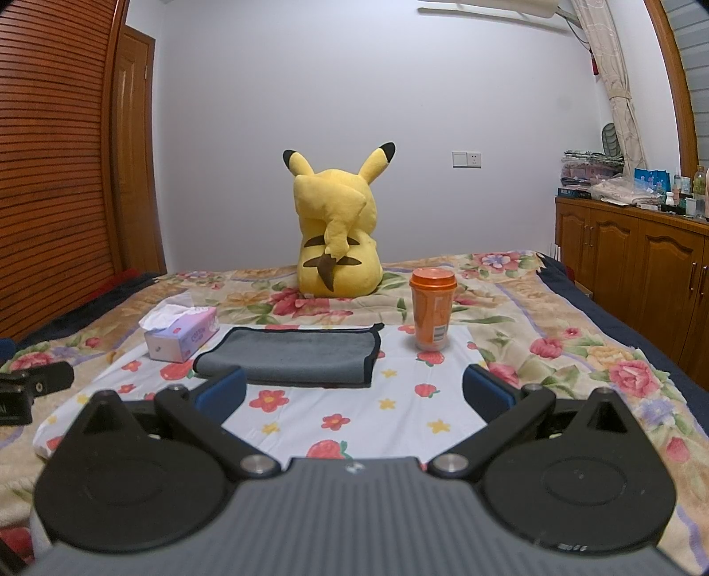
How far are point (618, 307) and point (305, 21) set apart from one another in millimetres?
2340

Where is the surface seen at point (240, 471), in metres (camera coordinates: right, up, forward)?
(-0.022, -0.034, 0.053)

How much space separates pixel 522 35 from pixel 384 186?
4.660 ft

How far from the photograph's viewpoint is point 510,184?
1.73 meters

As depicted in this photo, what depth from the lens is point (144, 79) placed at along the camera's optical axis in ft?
4.92

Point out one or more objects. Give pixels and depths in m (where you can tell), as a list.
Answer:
- plush toy (339, 239): 0.837 m
- wardrobe (53, 177)
- cup (432, 310): 0.540 m
- tissue box (184, 337): 0.546 m
- wooden door (133, 155): 1.568 m

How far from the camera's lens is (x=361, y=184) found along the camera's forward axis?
0.91 meters

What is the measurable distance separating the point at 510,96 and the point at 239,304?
1.86 metres

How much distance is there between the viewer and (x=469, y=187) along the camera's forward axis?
5.796 ft

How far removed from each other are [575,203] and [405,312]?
55.36 inches

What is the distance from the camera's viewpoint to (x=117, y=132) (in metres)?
0.85

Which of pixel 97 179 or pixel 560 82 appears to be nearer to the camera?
pixel 97 179

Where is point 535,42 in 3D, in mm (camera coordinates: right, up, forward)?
(1137, 1587, 1404)

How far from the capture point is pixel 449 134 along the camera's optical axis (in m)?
1.68

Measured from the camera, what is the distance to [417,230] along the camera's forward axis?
1870 millimetres

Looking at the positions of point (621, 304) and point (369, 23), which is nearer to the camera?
point (621, 304)

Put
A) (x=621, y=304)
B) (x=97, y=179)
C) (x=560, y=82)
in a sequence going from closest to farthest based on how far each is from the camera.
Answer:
(x=97, y=179)
(x=621, y=304)
(x=560, y=82)

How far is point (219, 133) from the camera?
1731 millimetres
